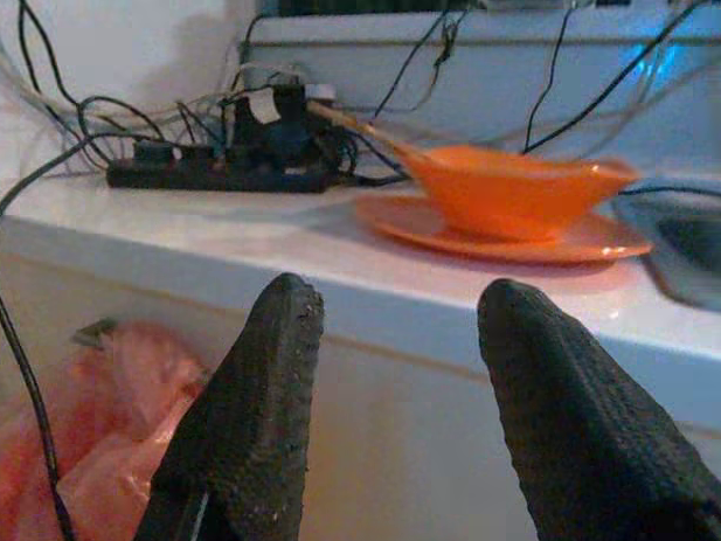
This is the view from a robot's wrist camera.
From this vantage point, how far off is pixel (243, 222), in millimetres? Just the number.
415
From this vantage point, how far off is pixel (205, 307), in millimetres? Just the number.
323
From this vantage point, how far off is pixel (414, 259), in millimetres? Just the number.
320
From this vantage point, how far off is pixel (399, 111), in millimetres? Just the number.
755
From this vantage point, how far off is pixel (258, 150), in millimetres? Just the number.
556
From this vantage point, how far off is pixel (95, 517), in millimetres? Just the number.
307
